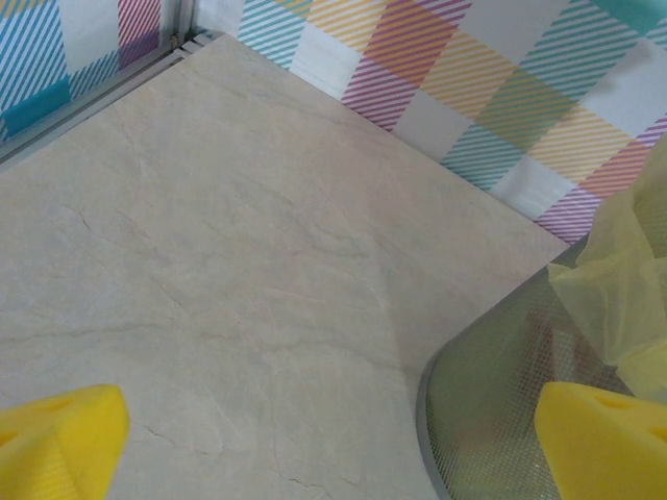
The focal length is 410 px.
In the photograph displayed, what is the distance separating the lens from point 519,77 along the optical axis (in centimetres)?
50.2

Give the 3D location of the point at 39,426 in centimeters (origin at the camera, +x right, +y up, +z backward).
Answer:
(-5.0, -3.0, -7.0)

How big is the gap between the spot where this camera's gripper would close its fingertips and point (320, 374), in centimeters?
27.8

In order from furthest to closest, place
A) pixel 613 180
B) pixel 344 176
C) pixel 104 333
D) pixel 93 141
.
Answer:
pixel 613 180
pixel 344 176
pixel 93 141
pixel 104 333

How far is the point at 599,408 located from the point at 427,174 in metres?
0.536

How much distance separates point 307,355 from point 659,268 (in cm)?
26.6

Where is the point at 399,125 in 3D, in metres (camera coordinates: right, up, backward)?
(0.105, 0.184, -0.597)

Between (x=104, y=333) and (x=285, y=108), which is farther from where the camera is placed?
(x=285, y=108)

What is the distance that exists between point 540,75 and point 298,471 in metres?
0.508

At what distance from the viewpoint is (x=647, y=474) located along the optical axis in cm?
6.3

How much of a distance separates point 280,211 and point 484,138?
12.51 inches

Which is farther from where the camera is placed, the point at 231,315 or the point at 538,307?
the point at 231,315

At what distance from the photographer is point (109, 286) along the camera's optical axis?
334 mm

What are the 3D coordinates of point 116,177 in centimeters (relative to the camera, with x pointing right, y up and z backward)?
(-20.4, 7.1, -39.2)

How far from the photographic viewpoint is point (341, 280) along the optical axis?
426mm

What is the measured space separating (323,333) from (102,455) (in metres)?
0.305

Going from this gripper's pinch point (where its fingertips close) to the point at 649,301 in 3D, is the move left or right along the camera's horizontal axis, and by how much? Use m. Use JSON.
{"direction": "right", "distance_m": 0.135}

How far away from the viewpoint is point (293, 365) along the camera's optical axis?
356 mm

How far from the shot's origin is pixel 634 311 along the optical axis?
0.179m

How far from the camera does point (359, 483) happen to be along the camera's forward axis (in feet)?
1.055

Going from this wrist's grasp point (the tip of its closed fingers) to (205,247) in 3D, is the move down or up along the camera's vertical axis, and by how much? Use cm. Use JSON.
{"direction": "up", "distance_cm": 3.9}

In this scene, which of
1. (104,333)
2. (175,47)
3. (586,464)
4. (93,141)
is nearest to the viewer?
(586,464)

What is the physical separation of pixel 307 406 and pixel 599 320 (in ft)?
0.744

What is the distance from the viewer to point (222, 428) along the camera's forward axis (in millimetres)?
308

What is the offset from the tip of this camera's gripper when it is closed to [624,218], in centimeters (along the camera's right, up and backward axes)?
(15.5, 5.3, -12.0)

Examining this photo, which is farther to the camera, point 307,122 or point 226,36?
point 226,36

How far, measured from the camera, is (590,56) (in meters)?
0.463
